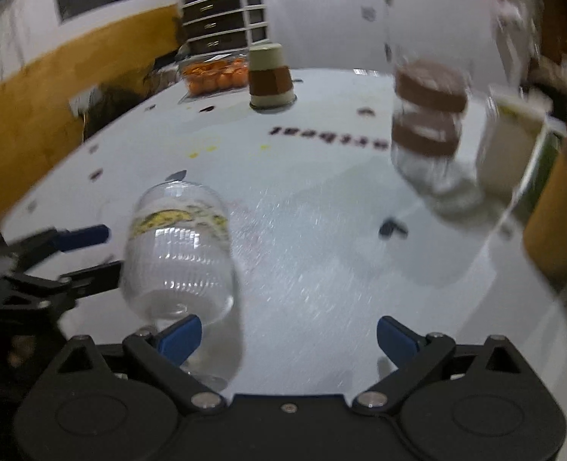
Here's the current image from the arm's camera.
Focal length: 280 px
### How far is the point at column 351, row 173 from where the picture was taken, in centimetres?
28.7 centimetres

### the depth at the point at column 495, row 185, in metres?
0.234 metres

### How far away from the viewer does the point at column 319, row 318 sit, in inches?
7.1 inches

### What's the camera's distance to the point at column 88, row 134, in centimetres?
91.2 centimetres

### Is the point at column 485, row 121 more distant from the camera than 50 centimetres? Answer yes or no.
No

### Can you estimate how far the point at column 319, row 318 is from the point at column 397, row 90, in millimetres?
211 millimetres

